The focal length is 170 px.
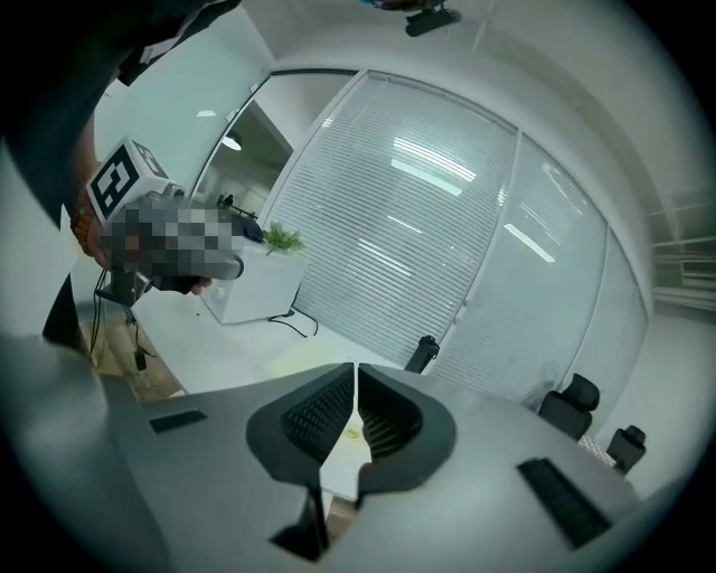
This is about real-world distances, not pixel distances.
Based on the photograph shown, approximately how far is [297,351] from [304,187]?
0.783 metres

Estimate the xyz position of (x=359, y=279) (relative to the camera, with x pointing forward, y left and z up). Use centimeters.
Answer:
(78.3, -1.0, 2.2)

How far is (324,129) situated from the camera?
75.5 cm

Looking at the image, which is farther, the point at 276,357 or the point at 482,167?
the point at 482,167

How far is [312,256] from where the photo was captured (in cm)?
80.7

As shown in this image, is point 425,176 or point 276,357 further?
point 425,176

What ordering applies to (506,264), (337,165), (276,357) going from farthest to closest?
1. (337,165)
2. (506,264)
3. (276,357)

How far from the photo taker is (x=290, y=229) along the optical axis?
0.812 m

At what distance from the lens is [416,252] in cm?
74.0

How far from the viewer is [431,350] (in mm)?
624

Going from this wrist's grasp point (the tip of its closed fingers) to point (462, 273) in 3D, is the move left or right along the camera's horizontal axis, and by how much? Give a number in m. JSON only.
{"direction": "right", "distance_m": 0.495}

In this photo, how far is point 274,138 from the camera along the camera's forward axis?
166.6cm

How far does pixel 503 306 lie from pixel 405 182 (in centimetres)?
77.2

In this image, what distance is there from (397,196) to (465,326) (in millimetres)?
696

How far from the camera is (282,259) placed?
1.693 feet

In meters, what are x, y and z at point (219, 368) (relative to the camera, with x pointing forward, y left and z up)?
(0.301, 0.318, -0.197)

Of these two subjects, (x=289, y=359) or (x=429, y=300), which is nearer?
(x=289, y=359)

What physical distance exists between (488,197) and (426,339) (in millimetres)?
761

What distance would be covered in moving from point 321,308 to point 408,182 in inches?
29.48

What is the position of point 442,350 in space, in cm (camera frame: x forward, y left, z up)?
(72.2, -40.5, -31.9)

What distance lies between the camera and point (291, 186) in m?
0.794

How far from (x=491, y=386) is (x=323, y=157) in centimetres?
154.0

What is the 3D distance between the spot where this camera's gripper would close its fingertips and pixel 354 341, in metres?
0.725

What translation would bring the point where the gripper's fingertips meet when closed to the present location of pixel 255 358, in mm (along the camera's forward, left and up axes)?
(291, 271, -151)

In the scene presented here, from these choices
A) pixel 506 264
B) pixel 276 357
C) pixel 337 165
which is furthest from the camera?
pixel 337 165

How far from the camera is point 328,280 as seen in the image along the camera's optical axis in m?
0.802

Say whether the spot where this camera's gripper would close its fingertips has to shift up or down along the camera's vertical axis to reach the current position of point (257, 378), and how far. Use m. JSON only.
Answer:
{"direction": "down", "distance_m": 0.177}
